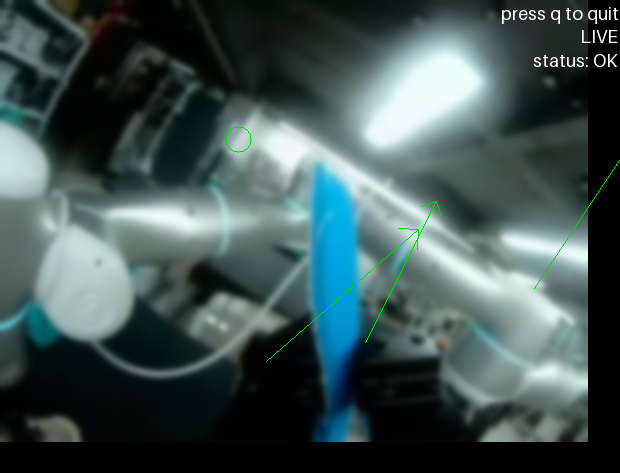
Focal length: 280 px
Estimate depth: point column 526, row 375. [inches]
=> approximately 9.7 inches
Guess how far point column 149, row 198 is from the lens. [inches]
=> approximately 11.2 inches
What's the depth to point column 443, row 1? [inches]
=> approximately 58.2 inches
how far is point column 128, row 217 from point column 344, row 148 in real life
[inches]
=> approximately 224.4 inches
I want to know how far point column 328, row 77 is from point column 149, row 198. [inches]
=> approximately 168.6 inches
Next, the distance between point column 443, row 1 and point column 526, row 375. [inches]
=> approximately 98.0 inches
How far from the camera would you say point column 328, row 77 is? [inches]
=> approximately 153.6 inches
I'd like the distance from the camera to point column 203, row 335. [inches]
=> approximately 45.9 inches
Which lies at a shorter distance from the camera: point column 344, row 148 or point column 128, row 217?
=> point column 128, row 217
